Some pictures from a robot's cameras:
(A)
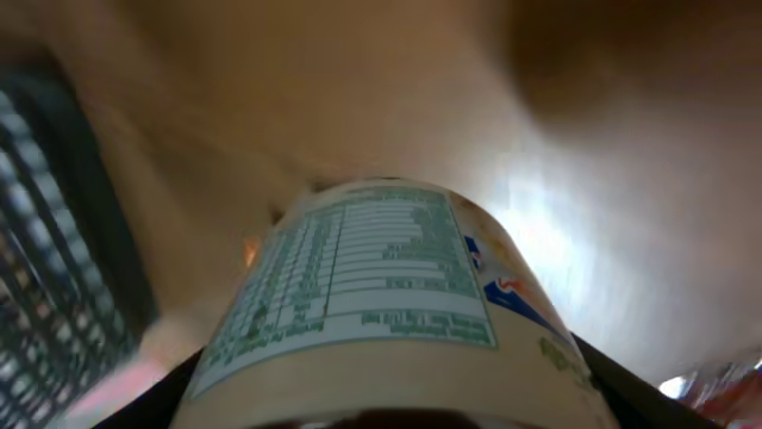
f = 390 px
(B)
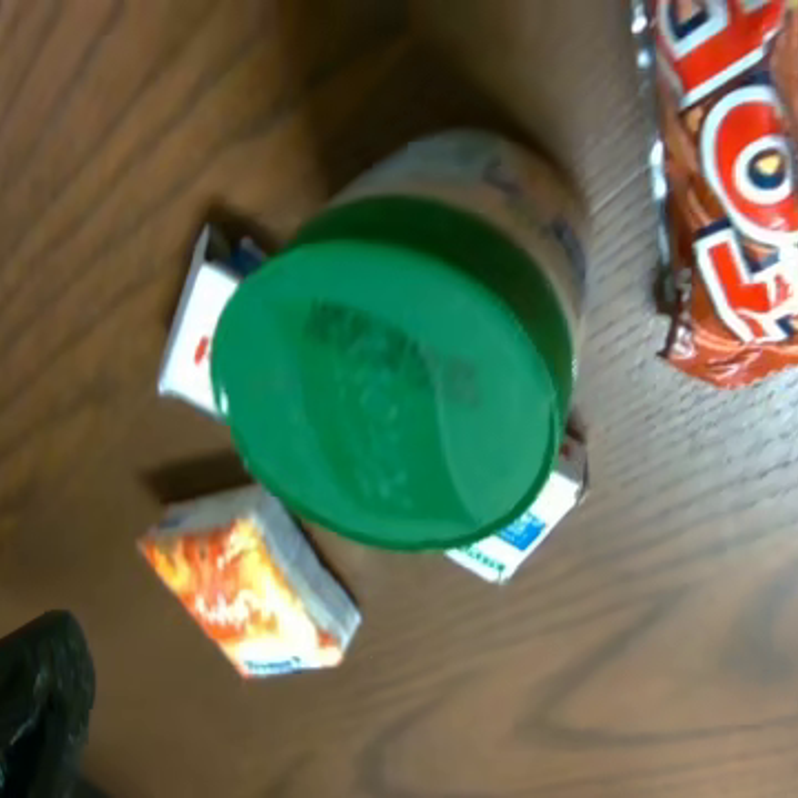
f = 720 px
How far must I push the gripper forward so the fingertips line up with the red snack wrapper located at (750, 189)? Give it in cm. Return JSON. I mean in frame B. {"answer_cm": 7.3}
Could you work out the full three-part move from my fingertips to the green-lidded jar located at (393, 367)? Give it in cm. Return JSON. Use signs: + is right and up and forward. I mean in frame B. {"right_cm": -0.7, "up_cm": 2.6, "forward_cm": 3.9}
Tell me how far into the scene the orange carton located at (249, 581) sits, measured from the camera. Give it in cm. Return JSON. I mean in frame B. {"answer_cm": 24.8}
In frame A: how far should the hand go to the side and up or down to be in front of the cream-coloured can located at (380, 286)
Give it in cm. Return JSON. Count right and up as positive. {"right_cm": 0.1, "up_cm": 3.3}
